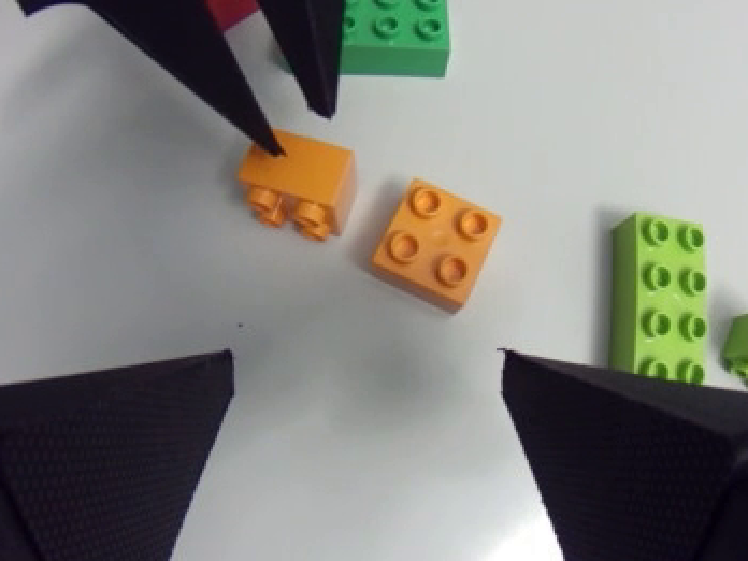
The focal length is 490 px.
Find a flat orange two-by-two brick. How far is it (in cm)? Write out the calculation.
Pixel: (437, 243)
Edges: (412, 291), (459, 197)
Span in pixels = √((459 − 412)² + (291 − 197)²) = 105 px
Real span ≈ 3.3 cm
Depth = focal length × real span ÷ span in pixels = 490 × 3.3 ÷ 105 = 15.4 cm
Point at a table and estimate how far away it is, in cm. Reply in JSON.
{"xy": [329, 435], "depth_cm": 15.0}
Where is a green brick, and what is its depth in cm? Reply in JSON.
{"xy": [394, 33], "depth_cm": 17.0}
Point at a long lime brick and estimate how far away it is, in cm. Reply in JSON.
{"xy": [658, 295], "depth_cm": 14.4}
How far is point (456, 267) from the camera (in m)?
0.15
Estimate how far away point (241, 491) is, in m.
0.14
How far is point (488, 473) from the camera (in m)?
0.15
